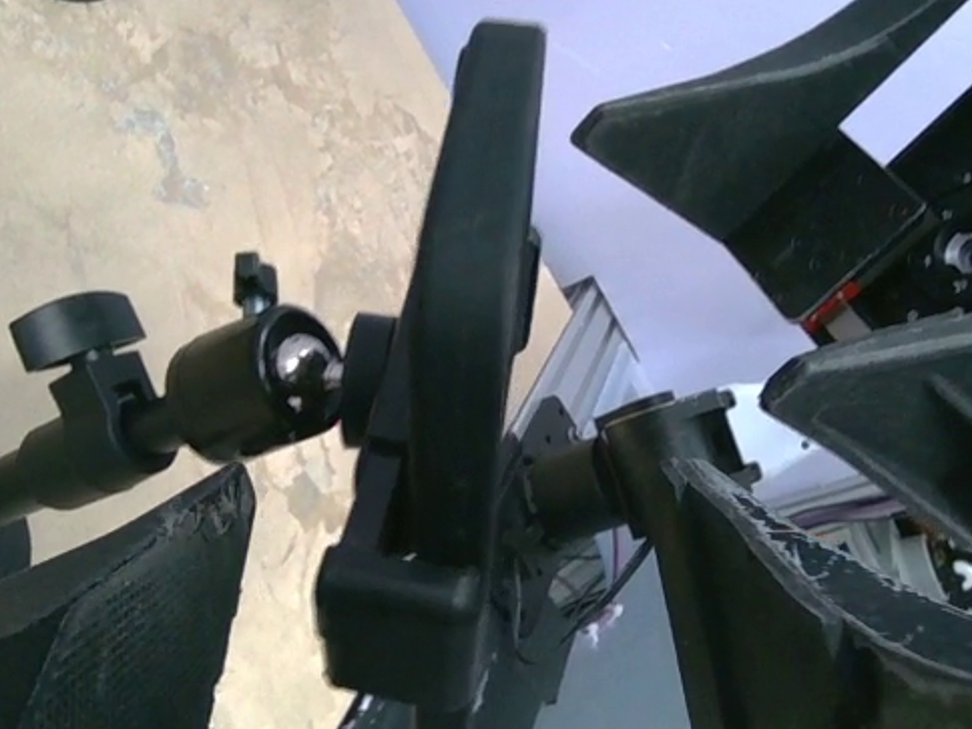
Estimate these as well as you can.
Q: How far are the fingers' ends from the phone seen at column 470, row 246?
(A) 287mm
(B) 133mm
(C) 622mm
(D) 61mm
A: D
